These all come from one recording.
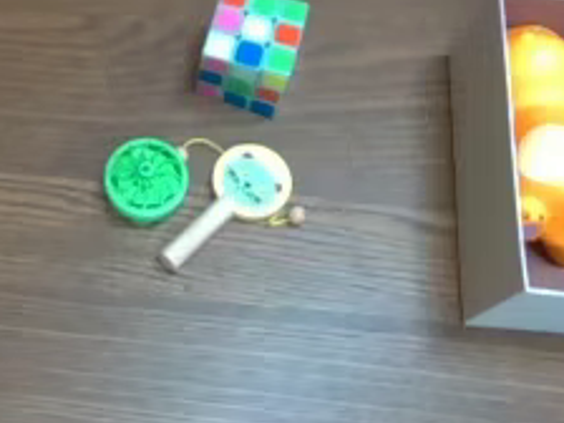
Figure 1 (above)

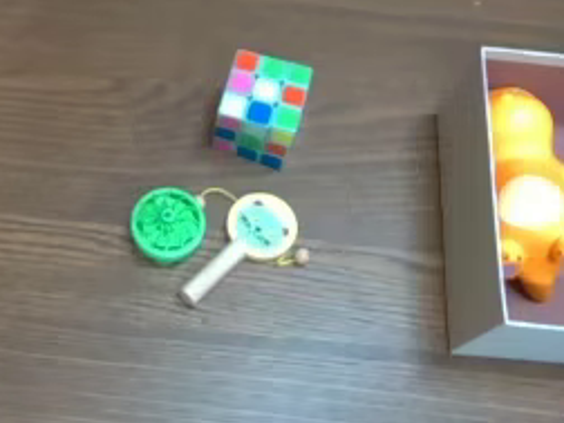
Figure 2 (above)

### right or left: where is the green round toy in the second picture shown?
left

